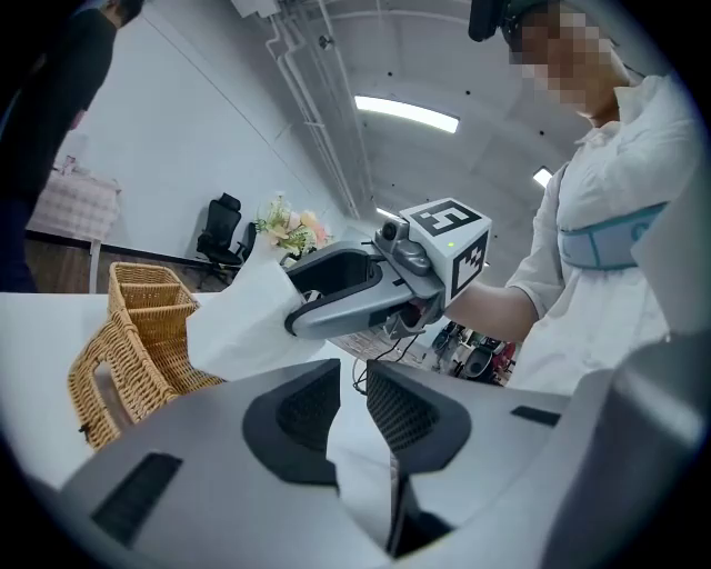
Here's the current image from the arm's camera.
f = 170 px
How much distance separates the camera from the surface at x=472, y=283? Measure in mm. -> About 193 millimeters.
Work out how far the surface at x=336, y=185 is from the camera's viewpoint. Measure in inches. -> About 165.6 inches.
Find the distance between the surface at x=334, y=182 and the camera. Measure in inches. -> About 148.5 inches.
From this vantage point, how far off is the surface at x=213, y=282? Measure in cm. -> About 187.9 centimeters.
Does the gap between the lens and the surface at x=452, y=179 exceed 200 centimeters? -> Yes.
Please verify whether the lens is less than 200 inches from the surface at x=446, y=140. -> Yes.
